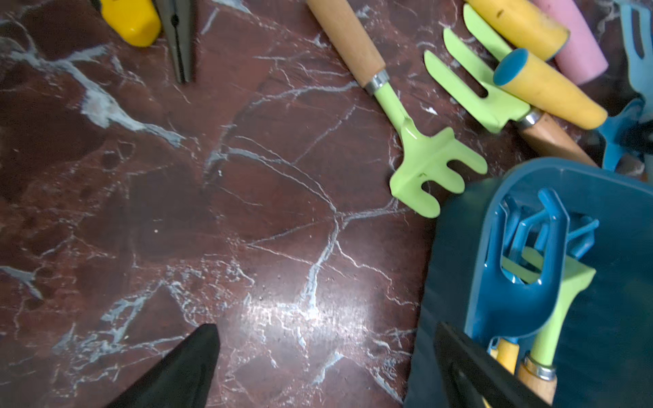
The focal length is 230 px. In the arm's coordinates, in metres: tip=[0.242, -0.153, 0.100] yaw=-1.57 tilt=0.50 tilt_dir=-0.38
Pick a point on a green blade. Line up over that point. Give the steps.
Green blade: at (479, 27)
Spot straight below the gripper: (303, 269)
Offset right in the image ≈ 0.154 m
Offset up in the image ≈ 0.194 m
Image right, in the arm's axes = (cos(yaw), sin(yaw)) = (cos(-1.57), sin(-1.57)) = (0.001, -1.000)
Image up, in the arm's axes = (-sin(yaw), cos(yaw)) = (1.000, 0.001)
Move = offset right × image right + offset up × image up = 0.154 × (0.001, -1.000) + 0.194 × (1.000, 0.001) = (0.194, -0.154) m
Goal = tip + move = (0.242, -0.153) + (0.194, -0.154) = (0.436, -0.307) m
Distance to move = √(0.194² + (-0.154)²) = 0.248 m
Lined up to begin with (within 0.02 m)? 0.248 ≥ 0.02, so no
